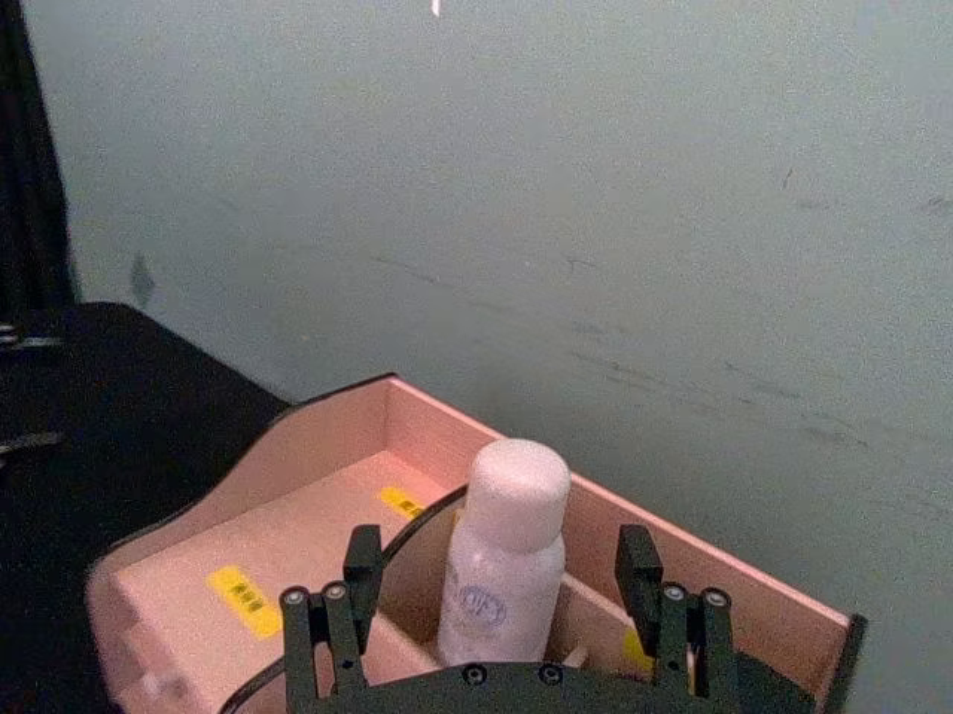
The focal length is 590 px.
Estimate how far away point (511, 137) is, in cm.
36.8
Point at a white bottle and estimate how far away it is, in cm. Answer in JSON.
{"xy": [507, 558], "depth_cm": 20.2}
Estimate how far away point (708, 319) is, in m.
0.32
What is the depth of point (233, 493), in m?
0.31
